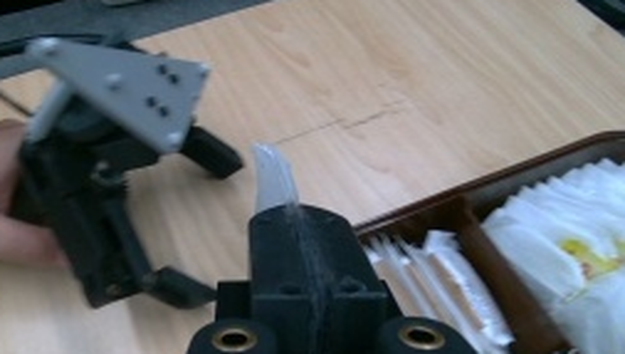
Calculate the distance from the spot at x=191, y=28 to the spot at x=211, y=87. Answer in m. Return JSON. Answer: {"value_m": 0.074}
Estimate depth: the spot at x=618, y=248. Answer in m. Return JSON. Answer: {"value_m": 0.306}
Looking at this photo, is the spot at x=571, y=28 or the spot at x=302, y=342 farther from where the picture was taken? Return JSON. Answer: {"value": "spot at x=571, y=28"}
